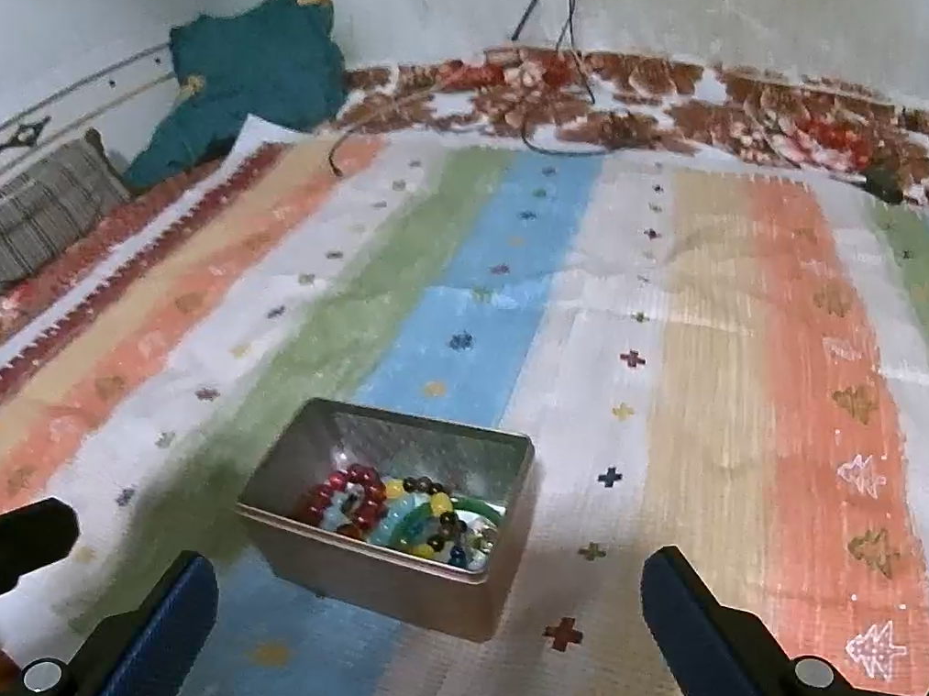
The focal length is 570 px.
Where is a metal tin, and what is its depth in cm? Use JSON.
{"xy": [492, 466], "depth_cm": 32.0}
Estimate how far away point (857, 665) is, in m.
0.226
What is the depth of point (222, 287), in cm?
58.6
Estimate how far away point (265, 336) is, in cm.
50.6
